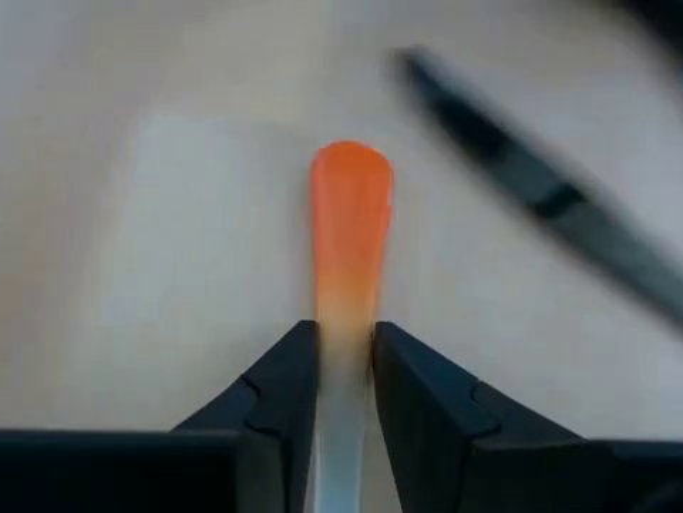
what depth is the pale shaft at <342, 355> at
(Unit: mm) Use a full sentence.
The pale shaft at <342, 355> has a depth from the camera of 110 mm.
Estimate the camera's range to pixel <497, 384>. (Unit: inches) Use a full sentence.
Relative to the camera, pixel <497, 384> sits at a depth of 4.6 in.
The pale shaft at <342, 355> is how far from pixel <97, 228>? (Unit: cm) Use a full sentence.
As the crow flies, pixel <97, 228> to the pale shaft at <342, 355> is 7.1 cm.
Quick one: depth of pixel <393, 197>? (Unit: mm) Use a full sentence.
Measured from the camera, pixel <393, 197> is 128 mm away.
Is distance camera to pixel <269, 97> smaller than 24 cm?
yes
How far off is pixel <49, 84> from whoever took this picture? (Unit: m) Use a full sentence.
Relative to the camera, pixel <49, 84> sits at a depth of 0.125 m.
